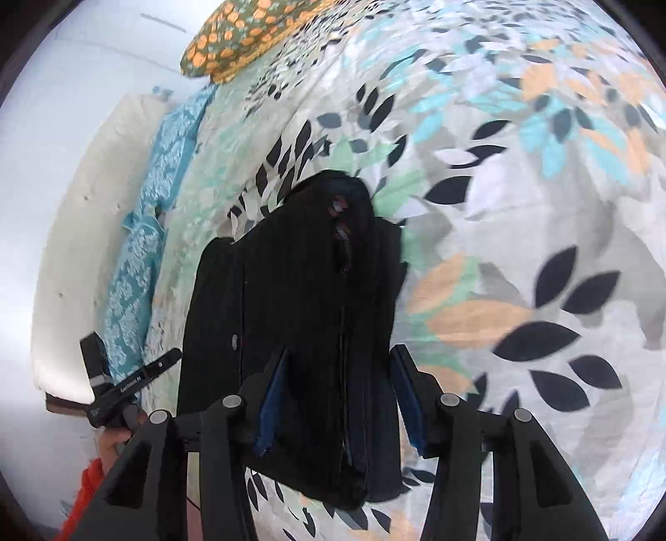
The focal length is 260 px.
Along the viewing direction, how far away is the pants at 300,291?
Around 4.8 in.
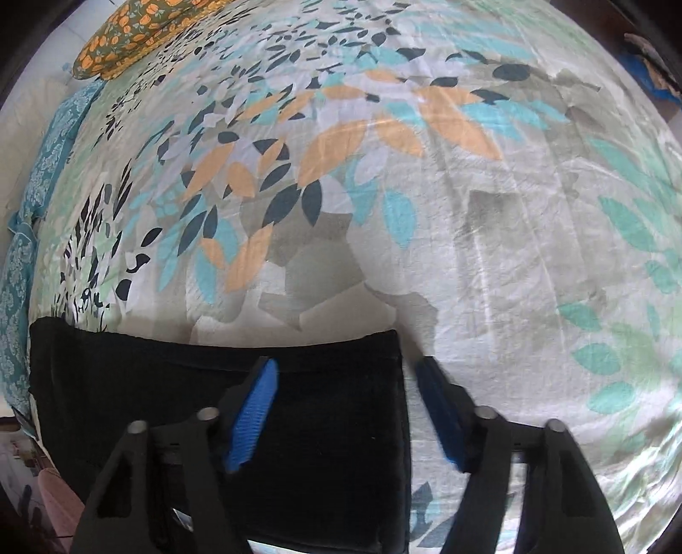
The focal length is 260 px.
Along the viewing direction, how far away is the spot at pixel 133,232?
Around 7.4 in.
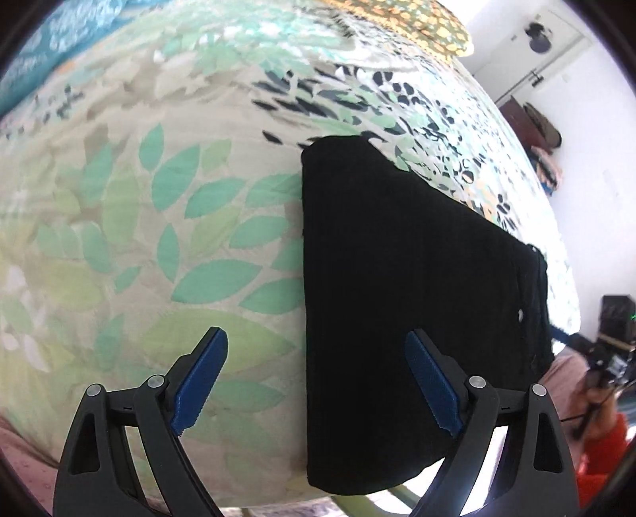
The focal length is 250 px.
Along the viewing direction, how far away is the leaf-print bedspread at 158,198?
Around 5.9 in.
